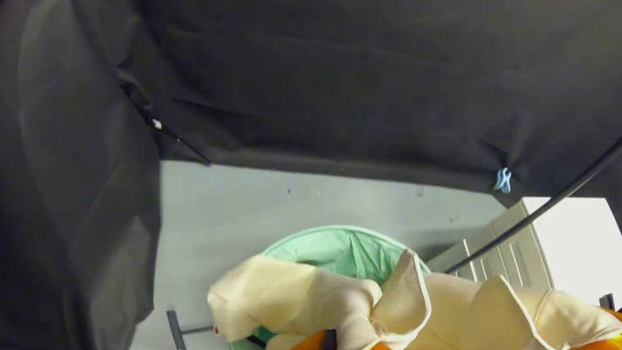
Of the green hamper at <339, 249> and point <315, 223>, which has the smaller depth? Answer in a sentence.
Weighing the green hamper at <339, 249> against point <315, 223> for camera distance, the nearer is the green hamper at <339, 249>.
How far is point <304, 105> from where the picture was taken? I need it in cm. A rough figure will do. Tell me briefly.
Along the camera's viewing axis, point <304, 105> is 87 centimeters out.
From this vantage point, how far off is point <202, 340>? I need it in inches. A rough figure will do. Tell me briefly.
The range from the camera to point <202, 340> is 27 inches.
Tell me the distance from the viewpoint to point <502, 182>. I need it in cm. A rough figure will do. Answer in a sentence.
From the viewpoint of this photo, point <502, 182> is 114 centimeters away.
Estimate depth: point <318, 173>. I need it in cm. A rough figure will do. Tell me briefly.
In camera coordinates, point <318, 173> has a depth of 114 centimeters.
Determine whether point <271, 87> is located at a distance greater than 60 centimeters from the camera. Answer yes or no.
Yes.
